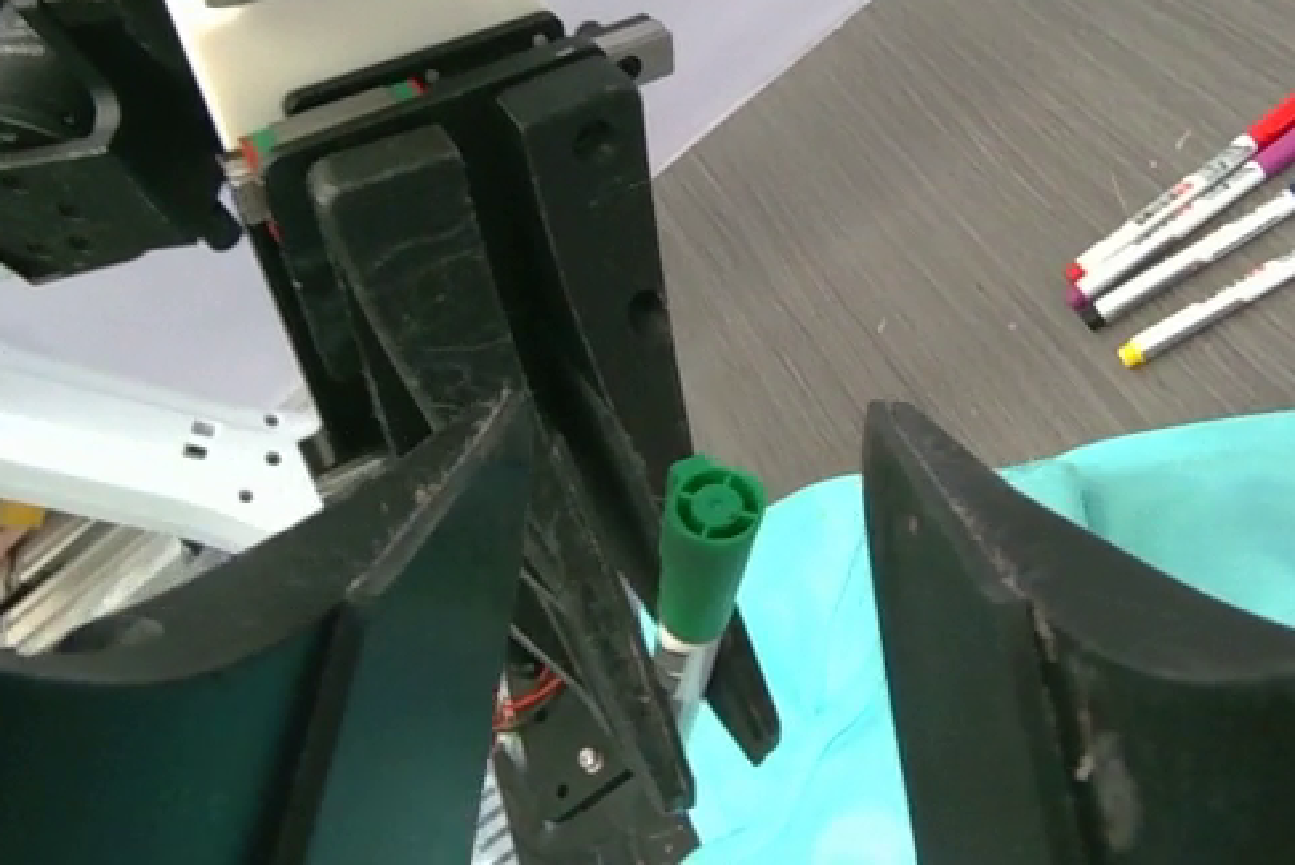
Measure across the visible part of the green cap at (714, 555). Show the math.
True size ≈ 1.2 cm
Edge pixels: (660, 538), (746, 565)
Size in the image = √((746 - 660)² + (565 - 538)²) = 90 px
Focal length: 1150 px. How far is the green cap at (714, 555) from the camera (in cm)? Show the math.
Depth = focal length · true size / size in the image = 1150 · 1.2 / 90 = 15.3 cm
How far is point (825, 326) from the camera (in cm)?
59.5
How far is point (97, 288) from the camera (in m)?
0.73
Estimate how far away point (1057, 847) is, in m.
0.07
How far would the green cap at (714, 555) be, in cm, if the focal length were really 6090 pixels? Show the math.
Depth = focal length · true size / size in the image = 6090 · 1.2 / 90 = 81.2 cm
